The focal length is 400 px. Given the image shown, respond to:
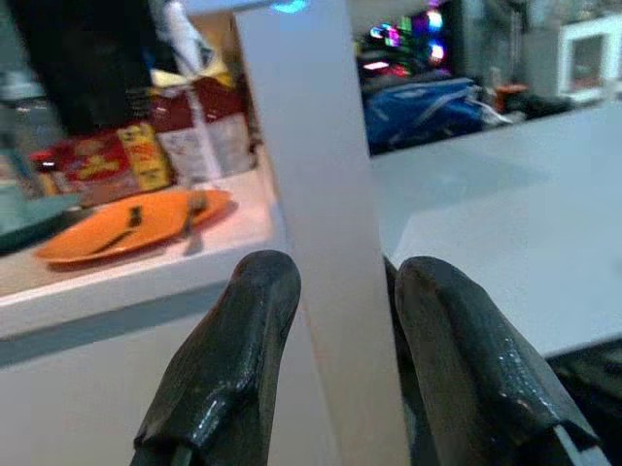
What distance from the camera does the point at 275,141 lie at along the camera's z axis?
350mm

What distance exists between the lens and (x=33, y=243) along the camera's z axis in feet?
1.758

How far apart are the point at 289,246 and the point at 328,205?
5.7 centimetres

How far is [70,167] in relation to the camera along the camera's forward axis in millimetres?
665

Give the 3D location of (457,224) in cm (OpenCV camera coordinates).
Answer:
(18.1, -1.1, 50.6)

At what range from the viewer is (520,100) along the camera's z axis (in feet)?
3.290

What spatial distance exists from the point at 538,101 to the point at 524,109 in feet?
0.184

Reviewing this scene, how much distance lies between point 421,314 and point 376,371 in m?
0.423

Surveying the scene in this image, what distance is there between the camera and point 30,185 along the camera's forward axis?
71.8 cm

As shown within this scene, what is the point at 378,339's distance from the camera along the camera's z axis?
1.502 ft

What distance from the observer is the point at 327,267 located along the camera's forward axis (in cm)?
40.9

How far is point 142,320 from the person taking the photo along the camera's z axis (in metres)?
0.411

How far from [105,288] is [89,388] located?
0.140 meters

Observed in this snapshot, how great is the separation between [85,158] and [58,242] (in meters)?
0.240

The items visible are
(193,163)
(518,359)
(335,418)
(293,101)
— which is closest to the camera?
(518,359)

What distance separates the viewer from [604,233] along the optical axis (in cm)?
42.8

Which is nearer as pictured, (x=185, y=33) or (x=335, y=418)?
(x=335, y=418)

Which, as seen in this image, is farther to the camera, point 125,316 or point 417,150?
point 417,150

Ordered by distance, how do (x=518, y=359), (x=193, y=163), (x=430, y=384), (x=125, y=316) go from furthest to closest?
(x=193, y=163)
(x=125, y=316)
(x=430, y=384)
(x=518, y=359)

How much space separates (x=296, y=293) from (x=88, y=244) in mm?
452

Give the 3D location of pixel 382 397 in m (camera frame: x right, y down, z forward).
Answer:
(0.085, 0.207, 0.499)

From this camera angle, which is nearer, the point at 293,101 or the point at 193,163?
the point at 293,101

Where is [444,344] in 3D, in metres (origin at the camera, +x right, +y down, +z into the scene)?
(0.023, 0.020, 0.072)
